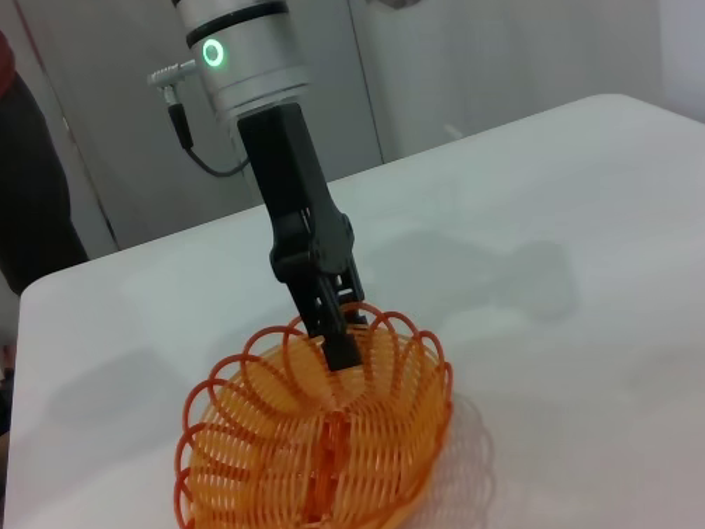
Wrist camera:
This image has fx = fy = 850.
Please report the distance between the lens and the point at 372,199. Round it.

approximately 78 centimeters

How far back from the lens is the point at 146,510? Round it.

approximately 47 centimeters

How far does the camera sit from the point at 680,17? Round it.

approximately 80 centimeters

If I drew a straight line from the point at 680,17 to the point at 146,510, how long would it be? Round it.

approximately 64 centimeters

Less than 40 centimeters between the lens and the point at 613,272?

no

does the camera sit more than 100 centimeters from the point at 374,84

yes

